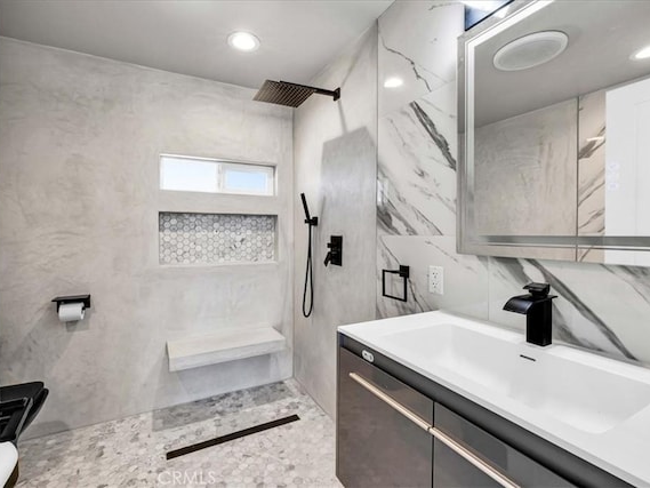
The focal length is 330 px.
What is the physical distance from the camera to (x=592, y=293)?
1.05 meters

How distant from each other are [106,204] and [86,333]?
2.96 feet

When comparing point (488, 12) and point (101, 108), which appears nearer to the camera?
point (488, 12)

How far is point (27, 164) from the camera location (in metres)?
2.02

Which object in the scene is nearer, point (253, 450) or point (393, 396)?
point (393, 396)

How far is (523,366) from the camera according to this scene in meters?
1.10

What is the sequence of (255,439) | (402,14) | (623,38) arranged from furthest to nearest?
(255,439) → (402,14) → (623,38)

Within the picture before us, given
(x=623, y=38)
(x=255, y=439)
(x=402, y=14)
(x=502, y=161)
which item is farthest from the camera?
(x=255, y=439)

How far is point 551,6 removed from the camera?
1123 mm

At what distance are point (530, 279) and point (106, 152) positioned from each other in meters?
2.59

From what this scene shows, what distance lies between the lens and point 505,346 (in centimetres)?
115

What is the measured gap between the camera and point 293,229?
292cm

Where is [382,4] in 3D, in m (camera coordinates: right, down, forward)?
(0.30, -1.29, 1.78)

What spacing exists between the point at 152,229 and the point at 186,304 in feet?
2.07

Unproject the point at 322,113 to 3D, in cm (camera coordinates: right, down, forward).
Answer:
(-2, -98, 246)

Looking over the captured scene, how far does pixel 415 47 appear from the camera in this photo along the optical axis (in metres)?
1.64

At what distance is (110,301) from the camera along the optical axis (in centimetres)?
226

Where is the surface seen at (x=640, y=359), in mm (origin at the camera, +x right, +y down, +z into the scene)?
(880, 323, 950)

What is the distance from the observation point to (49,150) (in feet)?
6.79

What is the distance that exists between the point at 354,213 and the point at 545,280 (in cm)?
118

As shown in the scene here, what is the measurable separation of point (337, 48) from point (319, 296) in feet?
5.75

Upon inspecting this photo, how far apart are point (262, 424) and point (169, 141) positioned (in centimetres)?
215

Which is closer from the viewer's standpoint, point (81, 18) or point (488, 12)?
point (488, 12)
